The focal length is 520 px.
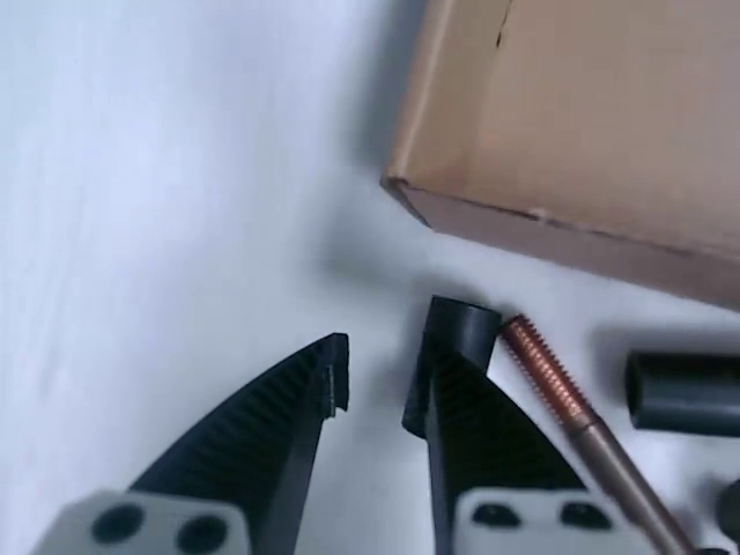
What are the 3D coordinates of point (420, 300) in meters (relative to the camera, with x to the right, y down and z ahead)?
(0.012, 0.006, 0.150)

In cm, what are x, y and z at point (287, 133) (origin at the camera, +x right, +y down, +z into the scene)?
(-2.9, -4.5, 16.3)

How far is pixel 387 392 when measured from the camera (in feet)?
0.497

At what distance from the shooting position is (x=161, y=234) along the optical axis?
0.172 m

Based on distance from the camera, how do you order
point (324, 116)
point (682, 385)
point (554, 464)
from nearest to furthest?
1. point (554, 464)
2. point (682, 385)
3. point (324, 116)

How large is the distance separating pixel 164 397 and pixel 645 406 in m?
0.140

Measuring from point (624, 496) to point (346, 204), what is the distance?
0.352ft

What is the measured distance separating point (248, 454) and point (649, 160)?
0.406 ft

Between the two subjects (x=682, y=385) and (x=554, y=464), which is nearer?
(x=554, y=464)

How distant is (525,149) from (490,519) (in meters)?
0.105

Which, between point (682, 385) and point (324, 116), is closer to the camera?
point (682, 385)

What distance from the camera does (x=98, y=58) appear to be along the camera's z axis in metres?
0.183

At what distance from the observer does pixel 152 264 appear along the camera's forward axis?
17.3cm

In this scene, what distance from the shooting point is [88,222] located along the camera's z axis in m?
0.180

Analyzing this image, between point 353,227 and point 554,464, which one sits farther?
point 353,227

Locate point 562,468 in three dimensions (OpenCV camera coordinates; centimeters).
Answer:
(3.1, 3.2, 8.9)

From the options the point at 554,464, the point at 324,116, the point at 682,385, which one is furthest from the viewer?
the point at 324,116

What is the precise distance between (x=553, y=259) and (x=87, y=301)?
0.497ft

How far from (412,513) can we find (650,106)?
13.0 cm

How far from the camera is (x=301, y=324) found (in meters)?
0.159

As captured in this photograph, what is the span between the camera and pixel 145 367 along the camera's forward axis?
0.563ft

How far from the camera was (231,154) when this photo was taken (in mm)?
168

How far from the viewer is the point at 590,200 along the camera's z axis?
0.469 feet
